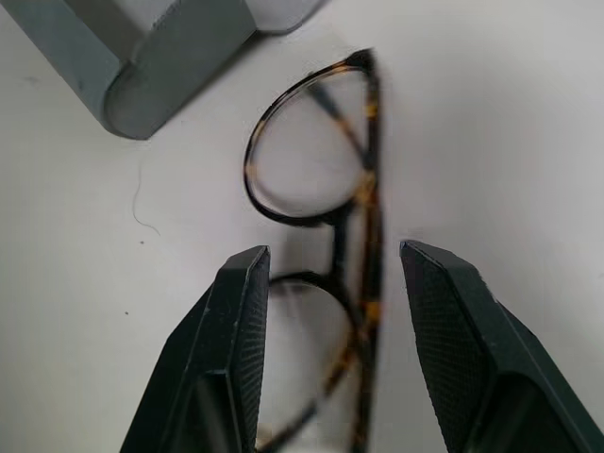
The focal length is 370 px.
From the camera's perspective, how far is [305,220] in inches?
5.14

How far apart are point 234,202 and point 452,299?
85 millimetres

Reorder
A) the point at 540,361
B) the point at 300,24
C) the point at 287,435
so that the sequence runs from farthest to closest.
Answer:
the point at 300,24
the point at 287,435
the point at 540,361

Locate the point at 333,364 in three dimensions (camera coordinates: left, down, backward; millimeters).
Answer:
(-11, 44, -117)

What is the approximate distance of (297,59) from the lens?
0.146 meters

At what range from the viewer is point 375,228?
0.128 meters

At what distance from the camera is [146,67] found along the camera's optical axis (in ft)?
0.396

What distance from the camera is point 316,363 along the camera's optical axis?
118 mm

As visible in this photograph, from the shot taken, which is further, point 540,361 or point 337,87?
point 337,87

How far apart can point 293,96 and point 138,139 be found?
2.39 inches

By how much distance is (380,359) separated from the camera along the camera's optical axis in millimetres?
117

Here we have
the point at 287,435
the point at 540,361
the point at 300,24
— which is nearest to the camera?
the point at 540,361

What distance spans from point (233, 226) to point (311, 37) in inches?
3.26

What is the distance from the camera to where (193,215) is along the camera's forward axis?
5.26 inches

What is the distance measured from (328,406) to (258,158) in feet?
0.287

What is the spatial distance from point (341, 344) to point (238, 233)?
51 millimetres

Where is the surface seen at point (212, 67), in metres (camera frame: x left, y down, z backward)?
(0.033, -0.062, -0.143)

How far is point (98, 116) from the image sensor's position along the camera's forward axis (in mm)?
116

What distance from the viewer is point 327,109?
14.0cm

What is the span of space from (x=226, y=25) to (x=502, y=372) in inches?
5.47

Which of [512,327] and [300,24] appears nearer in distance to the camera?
[512,327]

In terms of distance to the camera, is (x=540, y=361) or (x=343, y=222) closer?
(x=540, y=361)

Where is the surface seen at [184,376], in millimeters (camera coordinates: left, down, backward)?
(18, 24, -59)
